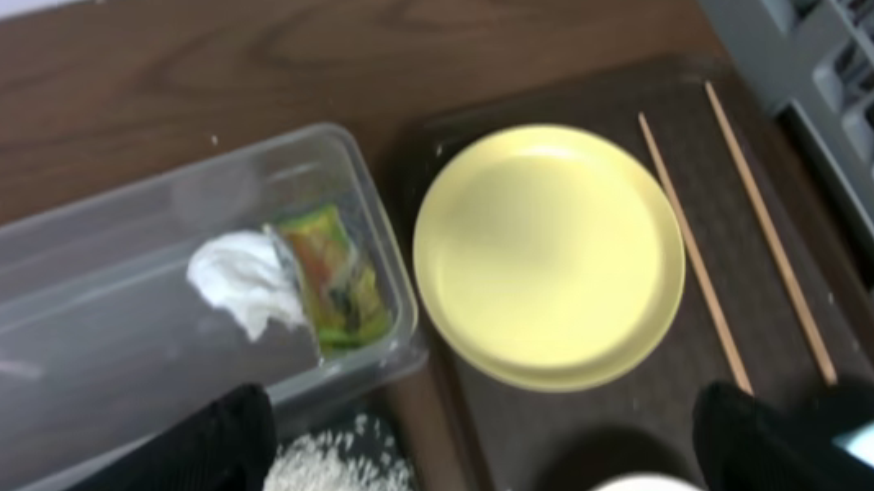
The white tissue has a depth from the camera of 33.1 cm.
The estimated width of the white tissue is 4.8 cm.
